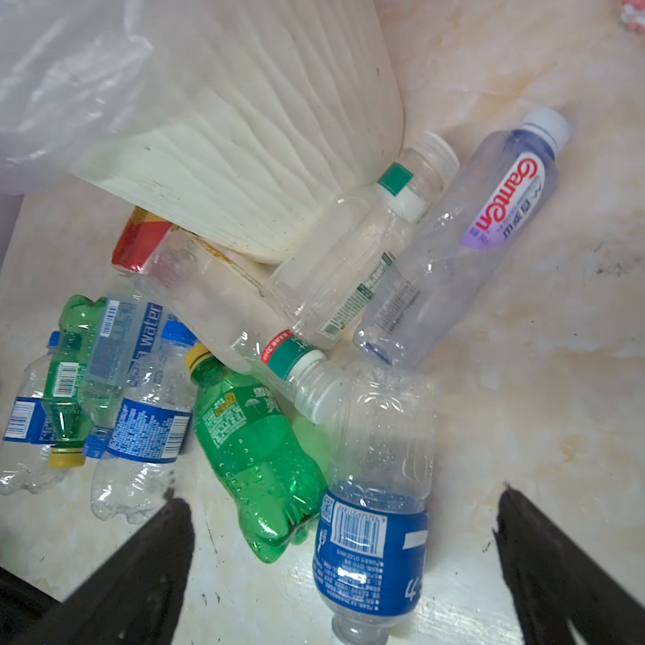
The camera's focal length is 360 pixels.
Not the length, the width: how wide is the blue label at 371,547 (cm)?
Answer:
roughly 6.0 cm
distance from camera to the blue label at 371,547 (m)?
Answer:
roughly 0.190 m
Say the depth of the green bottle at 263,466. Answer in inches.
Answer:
roughly 9.5 in
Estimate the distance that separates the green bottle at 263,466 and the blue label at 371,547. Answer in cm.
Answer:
roughly 8.7 cm
